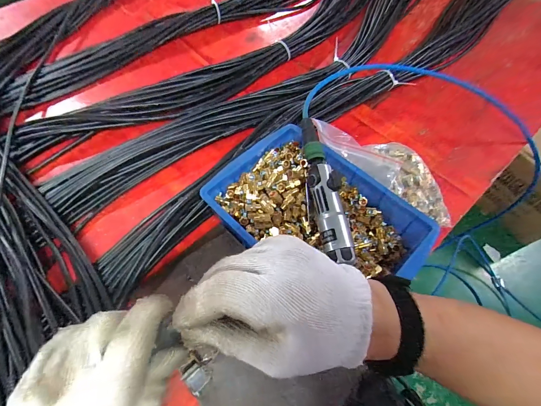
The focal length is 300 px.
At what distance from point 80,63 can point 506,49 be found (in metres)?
1.048

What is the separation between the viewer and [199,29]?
779mm

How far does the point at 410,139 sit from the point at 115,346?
60.5 centimetres

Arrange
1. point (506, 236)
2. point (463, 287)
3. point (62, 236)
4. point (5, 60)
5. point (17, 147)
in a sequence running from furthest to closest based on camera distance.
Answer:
point (506, 236) → point (463, 287) → point (5, 60) → point (17, 147) → point (62, 236)

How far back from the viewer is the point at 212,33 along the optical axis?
0.785 m

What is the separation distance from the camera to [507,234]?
154.3cm

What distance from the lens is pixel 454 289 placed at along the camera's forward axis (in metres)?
1.356

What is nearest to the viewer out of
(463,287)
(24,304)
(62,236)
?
(24,304)

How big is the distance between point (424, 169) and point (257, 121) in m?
0.317

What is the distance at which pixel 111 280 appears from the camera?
0.441 meters

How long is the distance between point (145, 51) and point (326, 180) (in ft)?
2.031

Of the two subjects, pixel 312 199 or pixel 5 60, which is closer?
pixel 312 199

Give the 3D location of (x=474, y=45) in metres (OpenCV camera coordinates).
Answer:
(0.503, -0.389, 0.733)

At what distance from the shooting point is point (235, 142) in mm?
592

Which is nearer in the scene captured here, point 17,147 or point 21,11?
point 17,147

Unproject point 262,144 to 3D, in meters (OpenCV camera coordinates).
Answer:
(-0.013, -0.097, 0.494)

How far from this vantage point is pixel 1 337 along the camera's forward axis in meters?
0.379

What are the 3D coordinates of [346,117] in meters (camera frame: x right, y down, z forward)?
(0.163, -0.183, 0.634)

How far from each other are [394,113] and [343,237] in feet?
1.256

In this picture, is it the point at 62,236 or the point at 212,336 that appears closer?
the point at 212,336

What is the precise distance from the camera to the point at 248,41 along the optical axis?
0.800m

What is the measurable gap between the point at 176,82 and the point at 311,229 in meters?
0.459

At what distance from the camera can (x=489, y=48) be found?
75.1cm
